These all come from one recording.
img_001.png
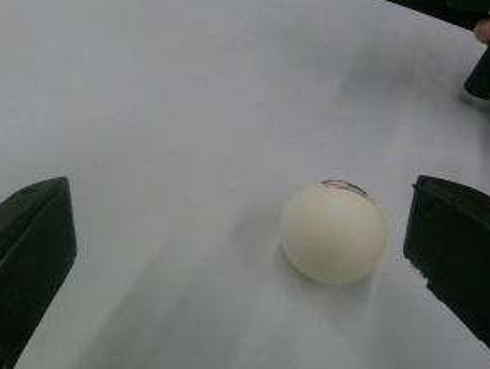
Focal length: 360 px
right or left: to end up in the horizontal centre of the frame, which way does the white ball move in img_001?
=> Left.
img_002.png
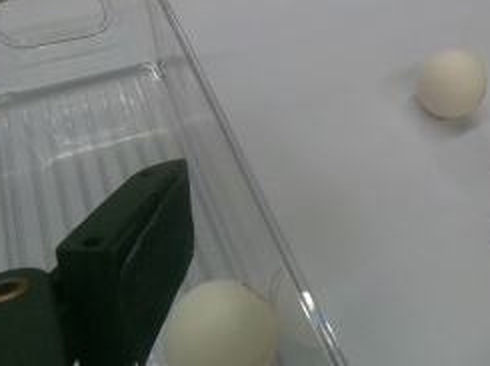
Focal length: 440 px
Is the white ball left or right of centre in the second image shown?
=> Right.
